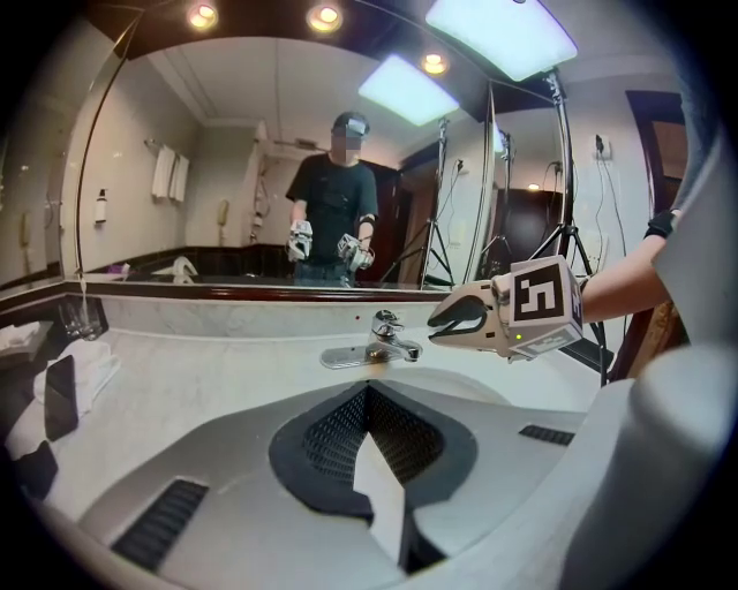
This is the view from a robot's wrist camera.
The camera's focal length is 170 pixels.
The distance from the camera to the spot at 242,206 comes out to 52 inches.
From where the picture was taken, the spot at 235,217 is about 52 inches away.
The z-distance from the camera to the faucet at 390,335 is 14 inches.
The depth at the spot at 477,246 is 34 inches.
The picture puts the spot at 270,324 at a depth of 15 inches.
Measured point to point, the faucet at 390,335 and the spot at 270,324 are 11 inches apart.
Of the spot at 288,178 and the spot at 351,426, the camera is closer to the spot at 351,426.
